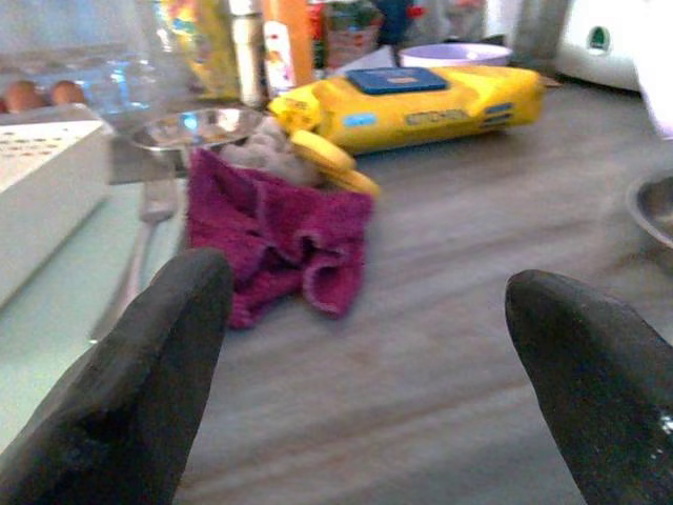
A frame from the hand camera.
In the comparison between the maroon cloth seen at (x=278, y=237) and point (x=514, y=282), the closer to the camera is point (x=514, y=282).
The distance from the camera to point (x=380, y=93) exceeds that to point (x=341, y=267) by 145 millimeters.
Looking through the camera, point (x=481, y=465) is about 156 millimeters away.
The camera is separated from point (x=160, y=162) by 351 millimeters.
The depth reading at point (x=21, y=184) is 211 millimeters.
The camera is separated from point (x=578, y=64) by 598 millimeters.
